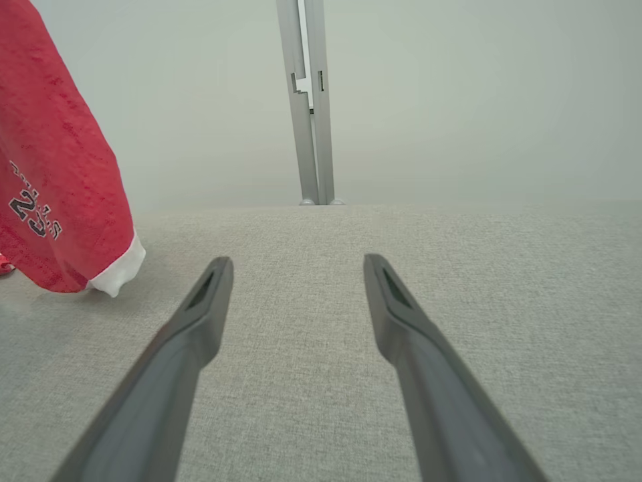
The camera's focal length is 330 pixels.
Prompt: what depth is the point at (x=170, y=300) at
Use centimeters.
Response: ~27.8 centimeters

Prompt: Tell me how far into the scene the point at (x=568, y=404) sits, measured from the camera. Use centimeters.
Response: ~18.8 centimeters

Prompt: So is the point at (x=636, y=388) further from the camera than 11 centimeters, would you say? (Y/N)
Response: Y

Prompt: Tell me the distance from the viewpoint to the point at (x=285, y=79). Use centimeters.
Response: ~63.0 centimeters

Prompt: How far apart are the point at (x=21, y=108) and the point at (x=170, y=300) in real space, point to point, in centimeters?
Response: ~17.4 centimeters

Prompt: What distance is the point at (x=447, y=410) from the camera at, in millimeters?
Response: ~64 millimeters

